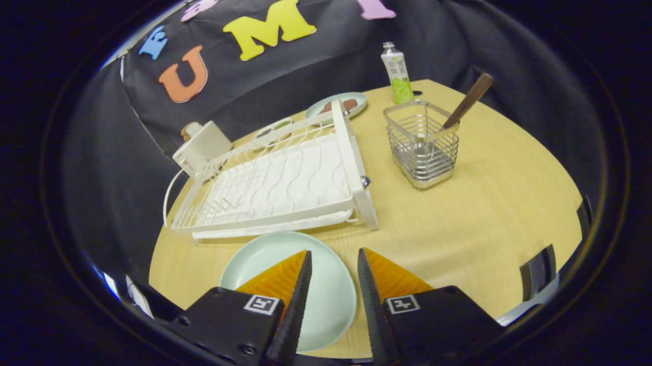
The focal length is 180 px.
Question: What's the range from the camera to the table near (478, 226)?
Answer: 16.5 centimeters

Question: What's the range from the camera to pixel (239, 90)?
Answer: 65.0 centimeters

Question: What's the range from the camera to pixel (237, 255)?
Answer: 24.1 centimeters

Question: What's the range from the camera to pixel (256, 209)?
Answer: 33.0 centimeters

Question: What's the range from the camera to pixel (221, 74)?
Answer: 56.8 centimeters

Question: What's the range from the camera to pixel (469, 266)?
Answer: 13.7 centimeters

